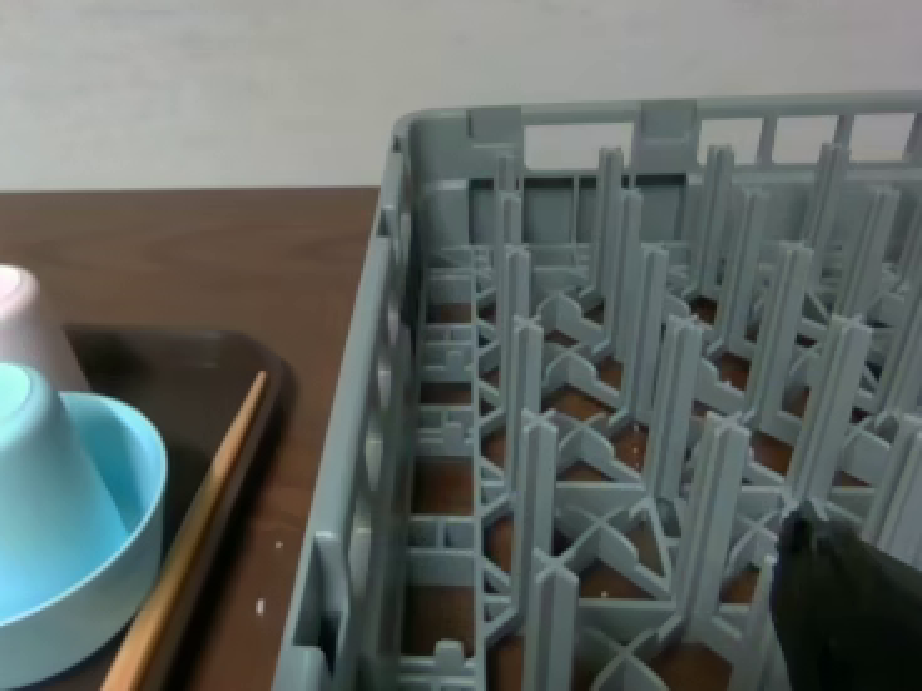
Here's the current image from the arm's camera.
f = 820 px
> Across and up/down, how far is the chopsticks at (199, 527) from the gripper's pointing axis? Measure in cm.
In the gripper's own frame, pointing the fingers straight at the chopsticks at (199, 527) calls for a shift of 5.9 cm to the left and 13.4 cm down.
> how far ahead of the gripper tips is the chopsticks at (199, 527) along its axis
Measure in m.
About 0.169 m.
